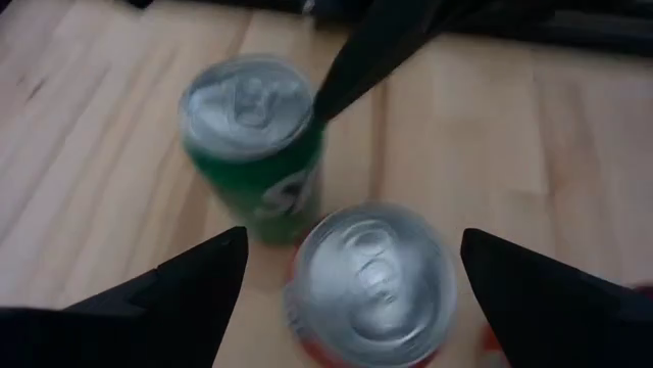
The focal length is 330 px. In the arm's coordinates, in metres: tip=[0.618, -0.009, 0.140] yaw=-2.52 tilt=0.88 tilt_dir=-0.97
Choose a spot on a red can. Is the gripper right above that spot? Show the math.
Red can: pixel (369, 281)
Where the gripper would land: (357, 251)
Error right in the image ≈ 0.004 m
Error up in the image ≈ -0.010 m
Image right, in the arm's axes = (cos(yaw), sin(yaw)) = (cos(-2.52), sin(-2.52)) = (-0.813, -0.582)
Image up, in the arm's axes = (-sin(yaw), cos(yaw)) = (0.582, -0.813)
Move = error right × image right + error up × image up = 0.004 × (-0.813, -0.582) + (-0.010) × (0.582, -0.813) = (-0.009, 0.006) m
Target = tip + move = (0.618, -0.009) + (-0.009, 0.006) = (0.609, -0.003) m
Distance to move = √((-0.009)² + 0.006²) = 0.011 m
Lined up (within 0.02 m)? 0.011 < 0.02, so yes
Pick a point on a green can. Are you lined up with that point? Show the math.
Green can: pixel (253, 148)
Where the gripper would land: (357, 251)
Error right in the image ≈ -0.040 m
Error up in the image ≈ 0.041 m
Image right, in the arm's axes = (cos(yaw), sin(yaw)) = (cos(-2.52), sin(-2.52)) = (-0.813, -0.582)
Image up, in the arm's axes = (-sin(yaw), cos(yaw)) = (0.582, -0.813)
Move = error right × image right + error up × image up = -0.040 × (-0.813, -0.582) + 0.041 × (0.582, -0.813) = (0.056, -0.010) m
Target = tip + move = (0.618, -0.009) + (0.056, -0.010) = (0.674, -0.019) m
Distance to move = √(0.056² + (-0.010)²) = 0.057 m
Lined up (within 0.02 m)? 0.057 ≥ 0.02, so no
